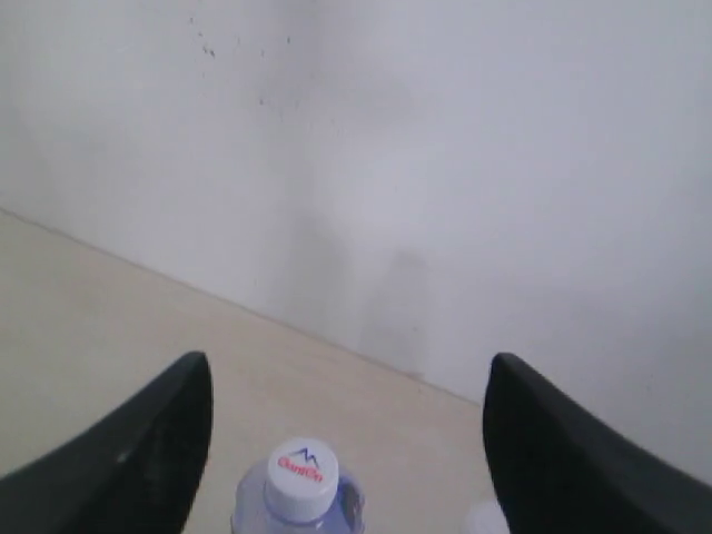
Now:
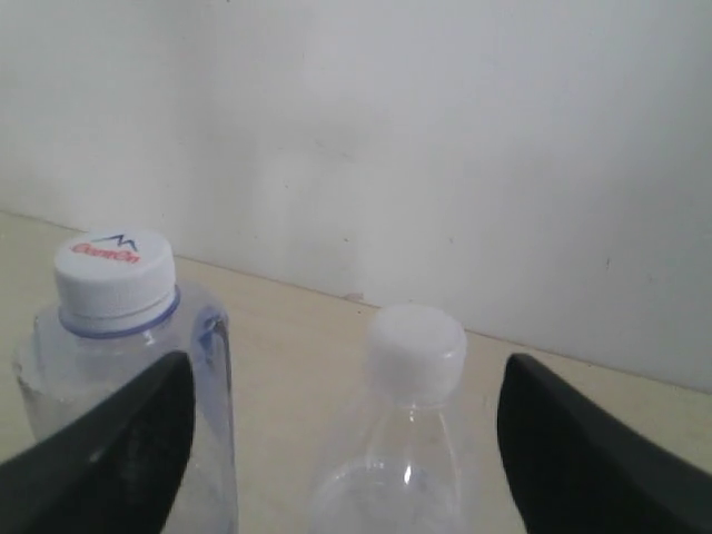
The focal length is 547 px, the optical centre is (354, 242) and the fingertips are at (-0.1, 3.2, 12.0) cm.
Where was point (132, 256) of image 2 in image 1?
[317, 474]
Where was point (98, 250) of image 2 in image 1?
[295, 466]
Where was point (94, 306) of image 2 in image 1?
[293, 508]
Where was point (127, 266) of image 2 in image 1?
[315, 483]
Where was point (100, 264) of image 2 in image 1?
[299, 480]
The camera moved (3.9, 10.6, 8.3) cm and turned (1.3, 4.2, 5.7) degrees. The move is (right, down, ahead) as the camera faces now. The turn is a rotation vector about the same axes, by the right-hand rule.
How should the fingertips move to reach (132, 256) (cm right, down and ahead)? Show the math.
Match in image 1: (317, 474)
Lens distortion: small
With the camera's turn undone = (317, 474) rotated by (-1.3, -4.2, -5.7) degrees = (300, 495)
Parallax in y = 495 - 256 = 239 px
Pixels from centre = 495 - 242 = 253 px
Depth = (focal length * move down - pixels from centre * move ahead) / parallax = (547 * 10.6 - 253 * 8.3) / 239 = (5798.2 - 2099.9) / 239 = 3698.3 / 239 = 15.5 cm
Right of the camera = (x - centre x) * depth / focal length = (132 - 354) * 15.5 / 547 = -6.3 cm
Down from the camera = (y - centre y) * depth / focal length = (256 - 242) * 15.5 / 547 = 0.4 cm
From the fingertips = (right, down, depth) - fingertips = (-6.3, 0.4, 15.5) - (-0.1, 3.2, 12.0) = (-6.2, -2.8, 3.5) cm
Would closing now pinch that exact spot? no
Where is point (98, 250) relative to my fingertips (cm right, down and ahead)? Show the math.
Match in image 1: (295, 466)
Lens distortion: small
With the camera's turn undone = (295, 466) rotated by (-1.3, -4.2, -5.7) degrees = (277, 490)
Parallax in y = 490 - 250 = 240 px
Pixels from centre = 490 - 242 = 248 px
Depth = (focal length * move down - pixels from centre * move ahead) / parallax = (547 * 10.6 - 248 * 8.3) / 240 = (5798.2 - 2058.4) / 240 = 3739.8 / 240 = 15.6 cm
Right of the camera = (x - centre x) * depth / focal length = (98 - 354) * 15.6 / 547 = -7.3 cm
Down from the camera = (y - centre y) * depth / focal length = (250 - 242) * 15.6 / 547 = 0.2 cm
From the fingertips = (right, down, depth) - fingertips = (-7.3, 0.2, 15.6) - (-0.1, 3.2, 12.0) = (-7.2, -3.0, 3.6) cm
Would closing now pinch that exact spot? no
